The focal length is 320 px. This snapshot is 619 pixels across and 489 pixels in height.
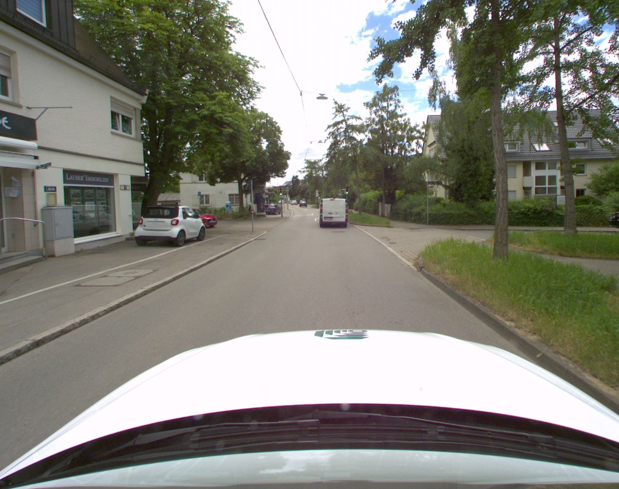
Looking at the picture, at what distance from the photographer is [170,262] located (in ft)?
31.0

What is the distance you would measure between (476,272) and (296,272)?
3.82 metres

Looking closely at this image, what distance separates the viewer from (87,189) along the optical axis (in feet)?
49.8

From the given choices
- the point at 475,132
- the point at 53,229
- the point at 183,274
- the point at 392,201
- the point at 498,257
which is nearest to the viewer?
the point at 498,257

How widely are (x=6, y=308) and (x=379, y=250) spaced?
8.72m

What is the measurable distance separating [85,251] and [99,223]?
14.9 ft

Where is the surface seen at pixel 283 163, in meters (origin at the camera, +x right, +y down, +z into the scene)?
(-2.37, -7.99, 31.89)

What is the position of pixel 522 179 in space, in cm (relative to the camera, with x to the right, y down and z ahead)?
(2308, -684, 3250)

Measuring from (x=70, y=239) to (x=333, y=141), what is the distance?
2099cm

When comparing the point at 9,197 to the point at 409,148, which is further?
the point at 409,148

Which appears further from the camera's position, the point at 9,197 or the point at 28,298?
the point at 9,197

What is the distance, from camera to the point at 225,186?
1725 inches

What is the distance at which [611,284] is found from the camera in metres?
4.75

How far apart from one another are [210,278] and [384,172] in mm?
26680

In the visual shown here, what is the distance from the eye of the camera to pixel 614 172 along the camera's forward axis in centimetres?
2734

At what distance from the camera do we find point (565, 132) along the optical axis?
986 centimetres

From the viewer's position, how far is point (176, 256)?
413 inches

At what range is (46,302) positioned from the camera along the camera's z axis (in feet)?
19.3

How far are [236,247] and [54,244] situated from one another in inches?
209

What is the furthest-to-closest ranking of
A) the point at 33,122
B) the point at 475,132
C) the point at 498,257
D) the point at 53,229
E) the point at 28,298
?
the point at 475,132
the point at 53,229
the point at 33,122
the point at 28,298
the point at 498,257

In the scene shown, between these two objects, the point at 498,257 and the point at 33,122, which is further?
the point at 33,122

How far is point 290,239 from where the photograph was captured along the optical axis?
1445 cm

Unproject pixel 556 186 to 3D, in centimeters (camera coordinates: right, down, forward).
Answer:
(2707, -615, 3270)
